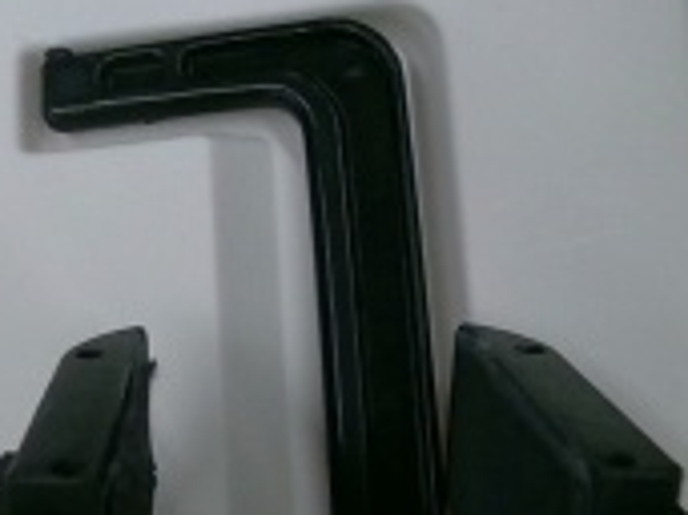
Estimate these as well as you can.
the point at <372, 191> distance from lens = 11cm
handle pixel = <376, 396>
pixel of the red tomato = Red tomato not found
estimated depth of the point at <456, 243> = 11cm
